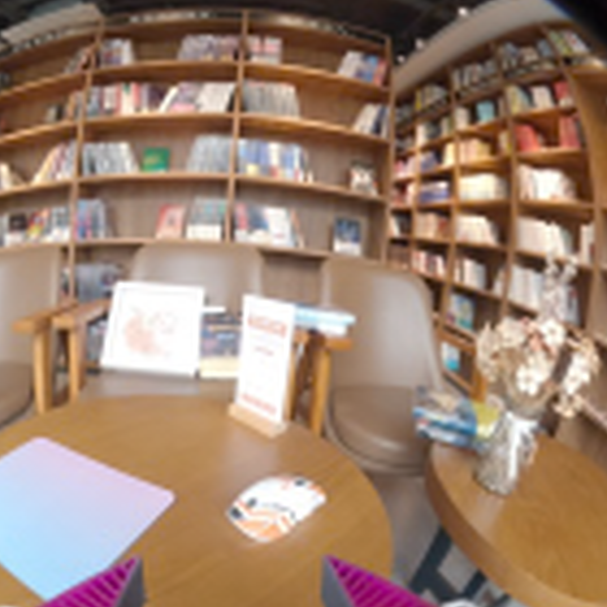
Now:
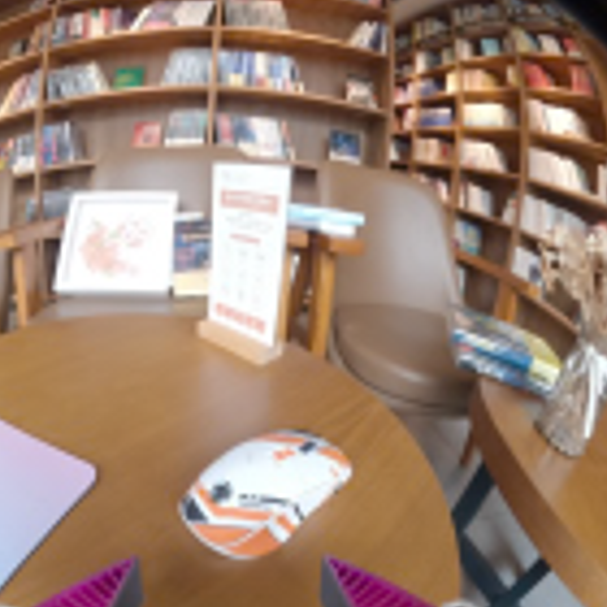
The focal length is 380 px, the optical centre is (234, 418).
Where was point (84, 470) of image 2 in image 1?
[165, 495]
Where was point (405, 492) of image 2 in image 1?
[361, 512]
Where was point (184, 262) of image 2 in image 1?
[209, 349]
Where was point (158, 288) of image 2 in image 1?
[187, 370]
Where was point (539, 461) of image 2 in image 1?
[473, 500]
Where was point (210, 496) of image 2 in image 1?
[245, 504]
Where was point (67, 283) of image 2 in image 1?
[111, 360]
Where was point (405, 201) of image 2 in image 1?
[395, 292]
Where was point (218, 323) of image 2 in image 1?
[243, 406]
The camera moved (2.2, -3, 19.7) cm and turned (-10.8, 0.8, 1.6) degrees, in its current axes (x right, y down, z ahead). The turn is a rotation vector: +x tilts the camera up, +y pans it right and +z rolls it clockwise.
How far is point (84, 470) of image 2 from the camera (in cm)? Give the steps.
Match in image 1: (165, 495)
Lens distortion: too large to triangulate
Depth ≈ 26.5 cm
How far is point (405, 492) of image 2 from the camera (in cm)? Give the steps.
Match in image 1: (361, 512)
Lens distortion: too large to triangulate
Depth ≈ 27.2 cm
